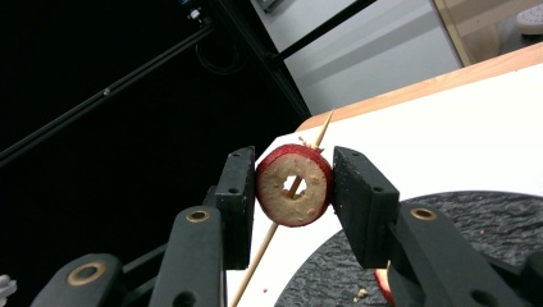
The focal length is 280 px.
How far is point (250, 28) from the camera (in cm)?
143.6
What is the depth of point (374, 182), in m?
0.07
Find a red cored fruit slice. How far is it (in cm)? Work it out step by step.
Location: (295, 160)
Endpoints: (294, 145), (294, 225)
Size in the image = 225 - 145 = 80 px
Real size ~ 2.6 cm
Depth = focal length * real size / size in the image = 280 * 2.6 / 80 = 9.1 cm
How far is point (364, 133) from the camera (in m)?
0.38
